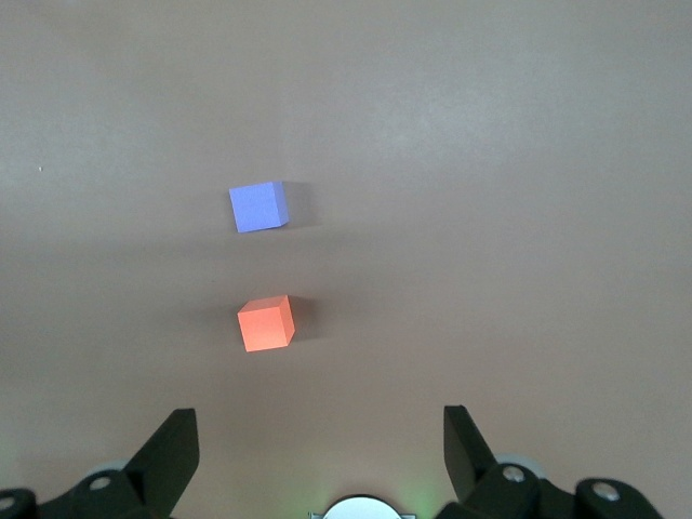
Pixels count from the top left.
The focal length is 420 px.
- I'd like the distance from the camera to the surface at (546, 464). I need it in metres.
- That's 0.683 m.
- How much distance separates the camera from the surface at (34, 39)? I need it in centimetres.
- Somewhere near 58.7 cm.
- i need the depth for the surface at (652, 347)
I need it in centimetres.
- Looks like 63.0 cm.
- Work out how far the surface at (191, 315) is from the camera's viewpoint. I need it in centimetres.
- I'd say 66.1 cm.
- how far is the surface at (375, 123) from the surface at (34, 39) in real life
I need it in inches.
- My estimate is 19.6 in.
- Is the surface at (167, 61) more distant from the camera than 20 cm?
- yes
